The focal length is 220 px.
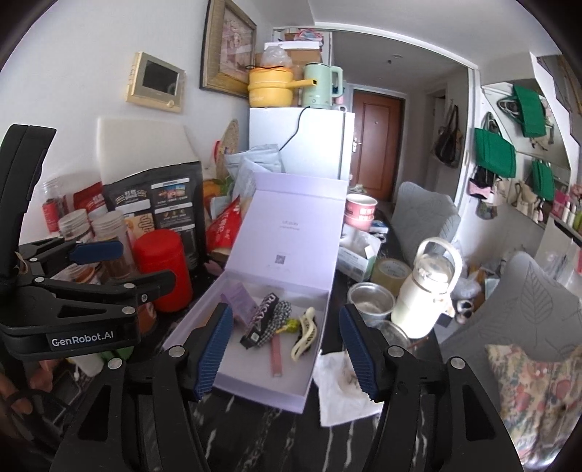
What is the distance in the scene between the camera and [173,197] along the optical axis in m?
0.429

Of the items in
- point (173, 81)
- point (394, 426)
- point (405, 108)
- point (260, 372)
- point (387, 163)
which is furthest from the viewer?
point (387, 163)

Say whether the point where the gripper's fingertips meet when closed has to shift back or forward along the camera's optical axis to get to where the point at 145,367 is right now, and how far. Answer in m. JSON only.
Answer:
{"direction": "back", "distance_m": 0.059}

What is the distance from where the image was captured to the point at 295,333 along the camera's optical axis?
0.386 m

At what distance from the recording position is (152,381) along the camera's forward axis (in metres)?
0.065

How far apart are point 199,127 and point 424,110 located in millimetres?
3085

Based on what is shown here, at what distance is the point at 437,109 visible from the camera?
197.1 cm

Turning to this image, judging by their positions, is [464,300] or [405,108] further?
[405,108]

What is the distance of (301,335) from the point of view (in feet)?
1.154

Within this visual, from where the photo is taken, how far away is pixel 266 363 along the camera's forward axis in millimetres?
328

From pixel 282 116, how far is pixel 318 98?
0.191 m

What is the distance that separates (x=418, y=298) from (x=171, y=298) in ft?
1.501

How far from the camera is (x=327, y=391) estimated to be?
0.928 feet

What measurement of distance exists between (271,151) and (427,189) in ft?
8.660

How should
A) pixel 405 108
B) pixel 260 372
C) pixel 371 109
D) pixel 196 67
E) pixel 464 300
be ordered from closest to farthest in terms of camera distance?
pixel 260 372 → pixel 196 67 → pixel 464 300 → pixel 405 108 → pixel 371 109

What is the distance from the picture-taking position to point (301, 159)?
1.012 meters

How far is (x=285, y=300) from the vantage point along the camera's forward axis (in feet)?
1.472

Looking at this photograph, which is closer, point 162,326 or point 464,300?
point 162,326

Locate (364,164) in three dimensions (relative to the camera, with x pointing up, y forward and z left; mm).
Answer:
(1451, 3527, -1355)

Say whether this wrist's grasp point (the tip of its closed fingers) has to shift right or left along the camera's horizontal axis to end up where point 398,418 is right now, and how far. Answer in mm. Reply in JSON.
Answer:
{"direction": "right", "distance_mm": 34}

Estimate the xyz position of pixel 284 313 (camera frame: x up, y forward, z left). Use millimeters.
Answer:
(-112, 370, 3)

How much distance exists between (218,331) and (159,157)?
62.3 cm

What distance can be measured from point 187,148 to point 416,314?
31.33 inches

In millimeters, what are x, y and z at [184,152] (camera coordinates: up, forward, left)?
(321, 648, 339)

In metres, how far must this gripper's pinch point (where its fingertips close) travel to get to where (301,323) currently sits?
0.256

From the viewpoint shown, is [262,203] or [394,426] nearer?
[394,426]

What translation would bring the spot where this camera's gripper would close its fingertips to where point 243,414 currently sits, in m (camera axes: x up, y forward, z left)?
(-0.199, 0.119, 0.062)
